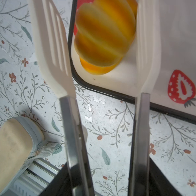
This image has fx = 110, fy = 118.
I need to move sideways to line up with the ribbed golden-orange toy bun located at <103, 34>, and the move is four millimetres to the left.
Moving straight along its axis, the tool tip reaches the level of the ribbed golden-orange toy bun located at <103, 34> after fifty-four millimetres.
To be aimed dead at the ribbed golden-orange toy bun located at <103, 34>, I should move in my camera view up.
